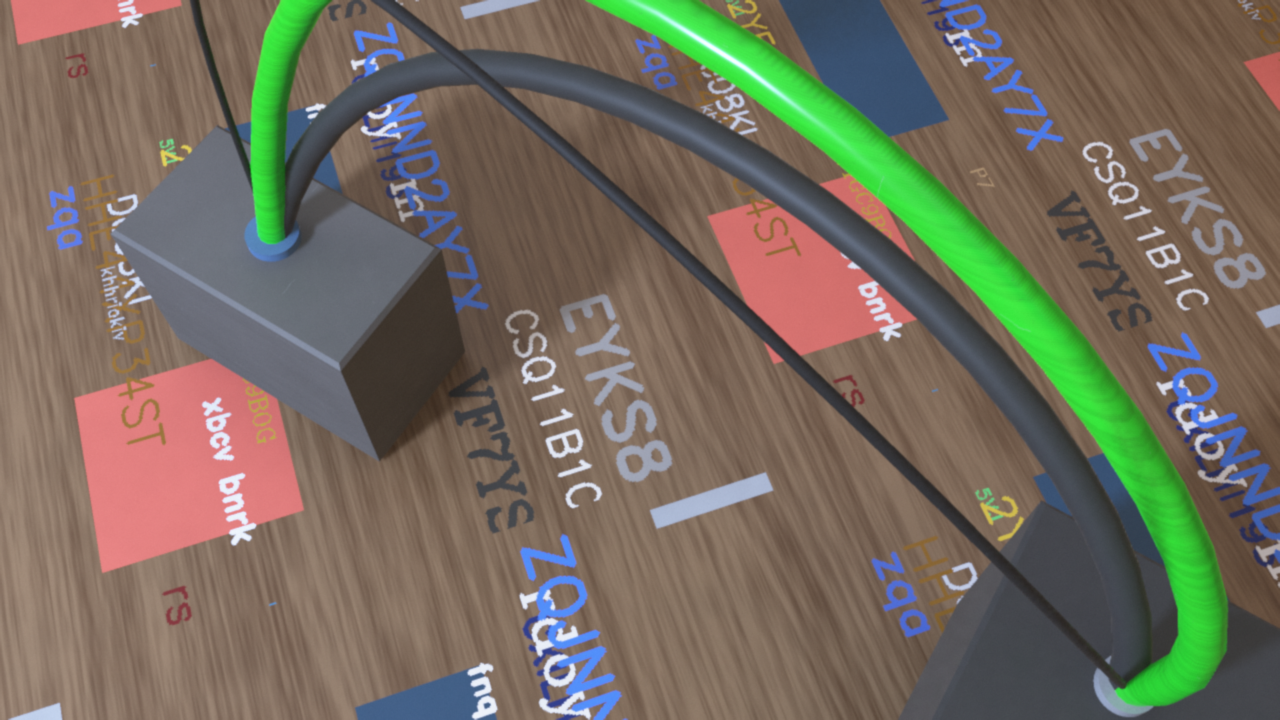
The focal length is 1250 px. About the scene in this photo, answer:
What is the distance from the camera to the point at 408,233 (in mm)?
546

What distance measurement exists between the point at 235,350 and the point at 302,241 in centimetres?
7.6

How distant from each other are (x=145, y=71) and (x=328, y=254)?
10.03 inches

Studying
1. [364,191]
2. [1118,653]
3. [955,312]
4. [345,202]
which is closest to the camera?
[955,312]

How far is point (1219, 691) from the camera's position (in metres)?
0.425

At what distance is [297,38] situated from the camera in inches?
17.06

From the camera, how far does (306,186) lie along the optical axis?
0.518 metres

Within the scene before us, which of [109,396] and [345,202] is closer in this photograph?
[345,202]

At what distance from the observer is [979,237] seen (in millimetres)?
312

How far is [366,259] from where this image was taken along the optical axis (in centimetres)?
53.9

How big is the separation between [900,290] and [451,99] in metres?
0.401

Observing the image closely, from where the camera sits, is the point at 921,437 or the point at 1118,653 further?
the point at 921,437

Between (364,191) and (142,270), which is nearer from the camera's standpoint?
(142,270)

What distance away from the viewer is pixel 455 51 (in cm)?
25.3

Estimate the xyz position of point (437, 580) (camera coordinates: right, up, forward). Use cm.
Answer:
(-9.3, -10.1, 57.6)

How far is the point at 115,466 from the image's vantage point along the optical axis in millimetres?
599

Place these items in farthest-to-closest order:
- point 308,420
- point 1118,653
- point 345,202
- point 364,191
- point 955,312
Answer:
1. point 364,191
2. point 308,420
3. point 345,202
4. point 1118,653
5. point 955,312

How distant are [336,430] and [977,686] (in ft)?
1.056

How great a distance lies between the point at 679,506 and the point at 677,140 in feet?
0.799

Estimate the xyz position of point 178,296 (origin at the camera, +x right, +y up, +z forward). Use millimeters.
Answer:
(-208, 29, 566)

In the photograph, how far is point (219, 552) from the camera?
1.904ft

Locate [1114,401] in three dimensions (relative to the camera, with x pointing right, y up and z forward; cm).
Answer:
(12.1, -1.1, 31.9)

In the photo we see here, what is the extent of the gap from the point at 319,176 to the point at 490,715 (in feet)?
1.007
